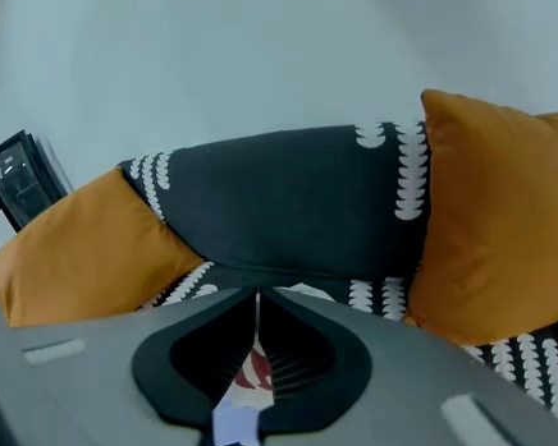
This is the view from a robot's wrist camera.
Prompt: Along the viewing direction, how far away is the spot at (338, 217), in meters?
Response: About 0.350 m

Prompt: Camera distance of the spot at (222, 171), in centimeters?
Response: About 37.4 cm

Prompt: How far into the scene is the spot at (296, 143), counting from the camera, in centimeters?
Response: About 32.1 cm

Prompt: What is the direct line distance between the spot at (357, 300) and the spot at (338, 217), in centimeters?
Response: About 17.7 cm

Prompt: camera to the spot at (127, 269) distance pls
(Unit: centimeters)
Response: About 36.3 cm

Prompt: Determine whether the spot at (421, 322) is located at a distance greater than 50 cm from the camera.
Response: No

